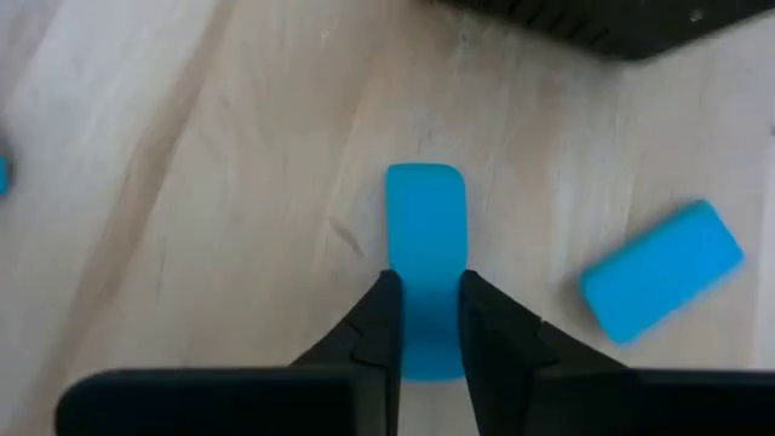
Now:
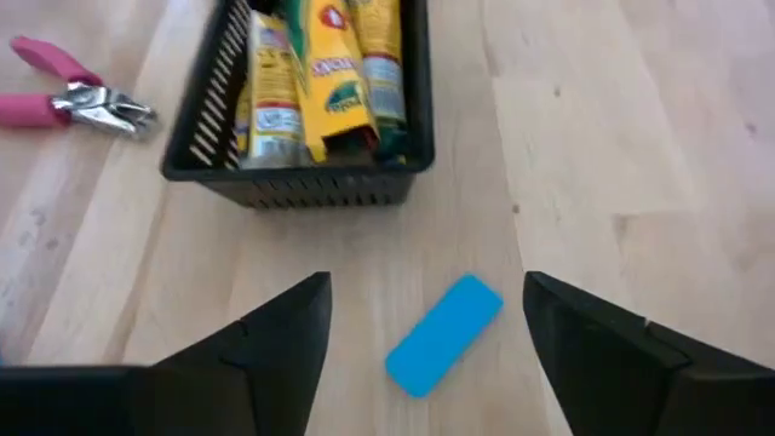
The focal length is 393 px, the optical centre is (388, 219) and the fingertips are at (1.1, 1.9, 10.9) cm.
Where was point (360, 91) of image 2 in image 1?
out of view
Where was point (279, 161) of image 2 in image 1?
out of view
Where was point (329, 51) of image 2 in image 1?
out of view
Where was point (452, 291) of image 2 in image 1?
[680, 217]
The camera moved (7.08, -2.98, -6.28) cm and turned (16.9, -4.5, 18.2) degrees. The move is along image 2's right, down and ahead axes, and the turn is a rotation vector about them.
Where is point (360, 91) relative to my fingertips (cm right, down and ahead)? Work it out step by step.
Same point in image 1: out of view, so can't triangulate
Depth ≈ 16.7 cm
Right of the camera = (x − centre x) × depth / focal length = (360 − 388) × 16.7 / 393 = -1.2 cm
Down from the camera = (y − centre y) × depth / focal length = (91 − 219) × 16.7 / 393 = -5.4 cm
From the fingertips = (right, down, depth) − fingertips = (-1.2, -5.4, 16.7) − (1.1, 1.9, 10.9) = (-2.3, -7.3, 5.8) cm
Would closing now pinch that exact spot? no
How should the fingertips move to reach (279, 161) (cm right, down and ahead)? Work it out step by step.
Same point in image 1: out of view, so can't triangulate
Depth ≈ 16.8 cm
Right of the camera = (x − centre x) × depth / focal length = (279 − 388) × 16.8 / 393 = -4.7 cm
Down from the camera = (y − centre y) × depth / focal length = (161 − 219) × 16.8 / 393 = -2.5 cm
From the fingertips = (right, down, depth) − fingertips = (-4.7, -2.5, 16.8) − (1.1, 1.9, 10.9) = (-5.8, -4.4, 5.9) cm
Would closing now pinch that exact spot? no
